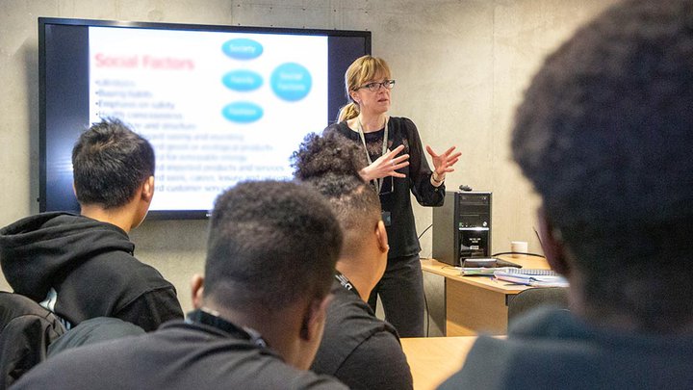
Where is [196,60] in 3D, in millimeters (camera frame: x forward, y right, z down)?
(3904, -891, -802)

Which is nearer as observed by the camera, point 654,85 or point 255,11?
point 654,85

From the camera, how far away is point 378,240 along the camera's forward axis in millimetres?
1680

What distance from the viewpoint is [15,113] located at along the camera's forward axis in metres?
3.87

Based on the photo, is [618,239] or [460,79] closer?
[618,239]

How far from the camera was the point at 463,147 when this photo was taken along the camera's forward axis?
179 inches

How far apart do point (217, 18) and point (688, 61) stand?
396cm

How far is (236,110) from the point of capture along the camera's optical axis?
3961mm

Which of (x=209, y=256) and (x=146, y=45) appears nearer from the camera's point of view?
(x=209, y=256)

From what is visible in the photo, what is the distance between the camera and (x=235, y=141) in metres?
3.96

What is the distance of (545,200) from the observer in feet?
1.59

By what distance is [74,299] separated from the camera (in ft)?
5.28

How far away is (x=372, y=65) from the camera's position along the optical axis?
10.3 ft

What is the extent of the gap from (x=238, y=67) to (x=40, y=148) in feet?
4.01

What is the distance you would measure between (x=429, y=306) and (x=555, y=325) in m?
4.13

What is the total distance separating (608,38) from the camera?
1.48 feet

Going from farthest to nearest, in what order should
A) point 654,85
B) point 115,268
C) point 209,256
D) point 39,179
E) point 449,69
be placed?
point 449,69 → point 39,179 → point 115,268 → point 209,256 → point 654,85

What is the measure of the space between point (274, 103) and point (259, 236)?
3162 mm

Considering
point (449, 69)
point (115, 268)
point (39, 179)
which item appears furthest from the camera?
point (449, 69)

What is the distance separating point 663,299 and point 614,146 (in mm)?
112

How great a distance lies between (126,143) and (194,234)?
2.30m

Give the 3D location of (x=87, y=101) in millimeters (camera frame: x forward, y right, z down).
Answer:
(3787, -1498, -539)

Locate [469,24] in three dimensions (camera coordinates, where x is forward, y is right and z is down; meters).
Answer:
(4.52, 0.85, -1.17)
